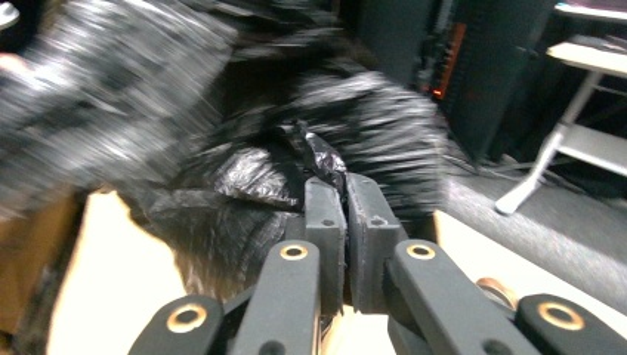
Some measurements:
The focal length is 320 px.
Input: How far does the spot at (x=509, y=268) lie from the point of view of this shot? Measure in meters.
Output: About 0.397 m.
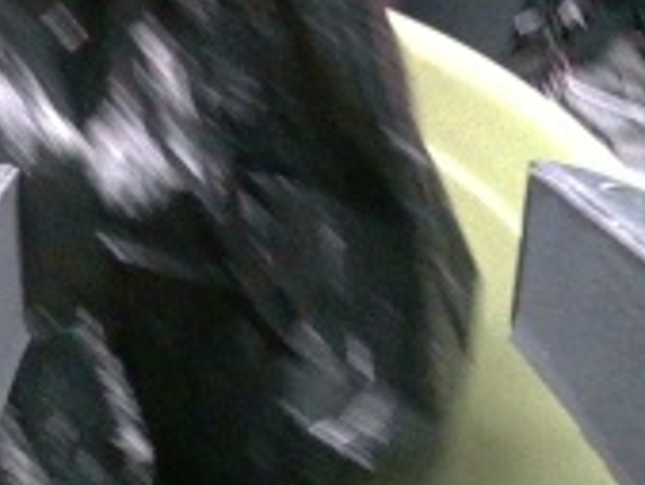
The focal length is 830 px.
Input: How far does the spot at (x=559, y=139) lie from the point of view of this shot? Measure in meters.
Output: About 0.223 m.
